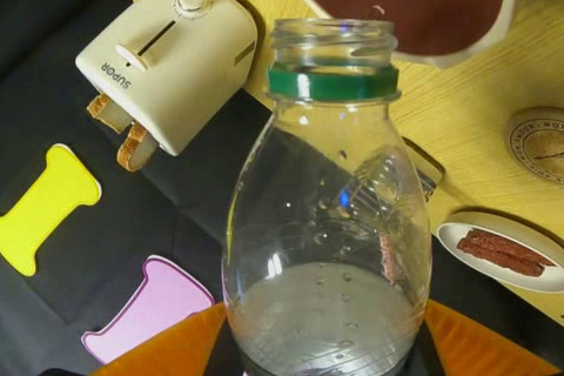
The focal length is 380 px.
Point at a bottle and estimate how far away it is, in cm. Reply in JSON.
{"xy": [328, 225], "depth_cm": 8.9}
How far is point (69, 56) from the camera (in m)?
0.70
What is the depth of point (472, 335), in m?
0.10
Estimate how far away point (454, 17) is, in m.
0.12
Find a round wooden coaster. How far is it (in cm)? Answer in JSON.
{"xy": [563, 146], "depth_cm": 25.5}
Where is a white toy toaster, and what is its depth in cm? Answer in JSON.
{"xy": [166, 64], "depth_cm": 31.1}
